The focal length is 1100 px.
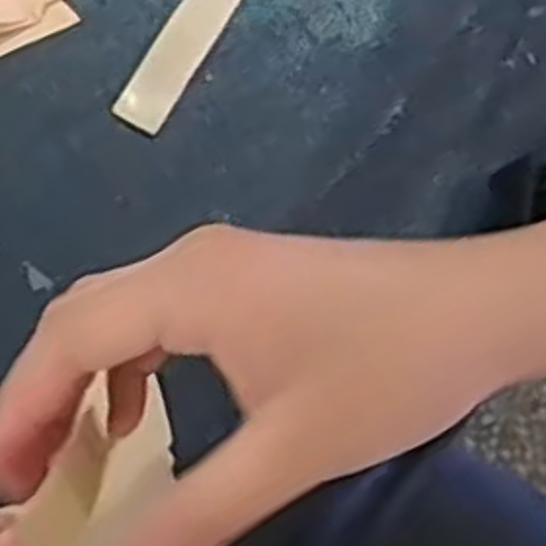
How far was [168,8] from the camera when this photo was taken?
0.419m

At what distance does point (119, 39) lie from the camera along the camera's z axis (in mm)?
413

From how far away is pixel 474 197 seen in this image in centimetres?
38.4

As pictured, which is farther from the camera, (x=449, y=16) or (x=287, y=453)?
(x=449, y=16)

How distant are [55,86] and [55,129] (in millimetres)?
18

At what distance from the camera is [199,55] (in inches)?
16.17

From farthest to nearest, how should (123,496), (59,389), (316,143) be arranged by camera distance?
(316,143) > (123,496) > (59,389)

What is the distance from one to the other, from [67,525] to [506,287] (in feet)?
0.424

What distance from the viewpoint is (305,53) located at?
412 mm

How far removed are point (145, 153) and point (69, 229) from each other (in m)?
0.040

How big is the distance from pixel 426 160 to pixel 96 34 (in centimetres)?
13.4

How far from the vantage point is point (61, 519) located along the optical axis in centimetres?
28.1

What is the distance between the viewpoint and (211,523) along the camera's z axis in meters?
0.268

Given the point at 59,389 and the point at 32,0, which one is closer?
the point at 59,389

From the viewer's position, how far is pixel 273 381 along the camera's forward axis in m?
0.268

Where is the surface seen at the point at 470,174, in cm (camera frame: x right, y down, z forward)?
(7.1, -3.5, 39.2)

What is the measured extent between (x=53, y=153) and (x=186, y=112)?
5.1 centimetres

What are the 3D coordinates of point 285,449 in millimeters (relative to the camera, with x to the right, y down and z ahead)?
(3, 42, 272)

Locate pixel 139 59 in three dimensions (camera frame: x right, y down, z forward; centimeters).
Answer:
(-5.1, -8.1, 41.1)

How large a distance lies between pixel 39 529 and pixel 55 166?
0.159m

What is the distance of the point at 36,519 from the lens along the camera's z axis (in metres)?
0.274

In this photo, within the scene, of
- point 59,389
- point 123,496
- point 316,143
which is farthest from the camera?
point 316,143
